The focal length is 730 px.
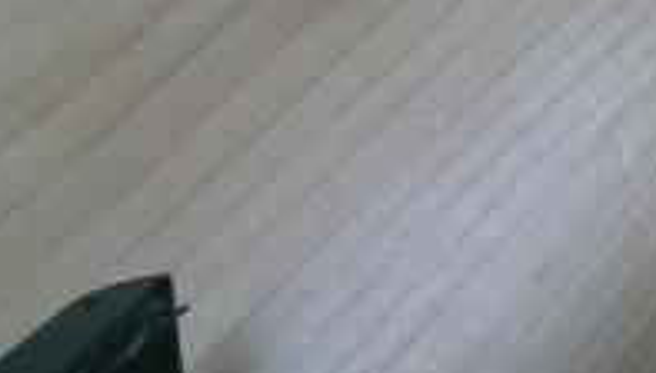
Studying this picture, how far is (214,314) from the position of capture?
0.117m

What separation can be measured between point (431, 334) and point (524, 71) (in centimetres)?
5.1

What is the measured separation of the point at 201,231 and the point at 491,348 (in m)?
0.051

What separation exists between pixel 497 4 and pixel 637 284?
0.058 m

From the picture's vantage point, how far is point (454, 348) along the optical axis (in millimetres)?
111

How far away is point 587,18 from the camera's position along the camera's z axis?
133mm

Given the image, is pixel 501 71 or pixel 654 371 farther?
pixel 501 71

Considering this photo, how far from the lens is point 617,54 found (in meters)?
0.129

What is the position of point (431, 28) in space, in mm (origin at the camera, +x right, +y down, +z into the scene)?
(19, -29, 135)

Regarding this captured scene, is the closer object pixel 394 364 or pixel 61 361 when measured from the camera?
pixel 61 361

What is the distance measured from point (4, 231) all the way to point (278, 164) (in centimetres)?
4.6

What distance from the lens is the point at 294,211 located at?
0.404 ft

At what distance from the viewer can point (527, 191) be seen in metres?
0.120

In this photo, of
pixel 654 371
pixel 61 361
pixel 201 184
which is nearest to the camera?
pixel 61 361

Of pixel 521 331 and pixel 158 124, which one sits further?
pixel 158 124

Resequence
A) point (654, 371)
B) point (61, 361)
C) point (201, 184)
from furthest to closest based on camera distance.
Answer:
point (201, 184) > point (654, 371) > point (61, 361)

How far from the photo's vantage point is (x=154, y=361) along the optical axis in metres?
0.085

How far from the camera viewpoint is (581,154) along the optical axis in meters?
0.122

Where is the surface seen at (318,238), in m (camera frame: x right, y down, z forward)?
(-0.001, 0.009, 0.121)

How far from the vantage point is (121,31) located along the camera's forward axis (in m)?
0.141

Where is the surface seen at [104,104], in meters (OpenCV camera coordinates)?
(-0.038, -0.014, 0.135)

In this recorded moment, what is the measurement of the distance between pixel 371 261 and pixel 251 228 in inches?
0.82
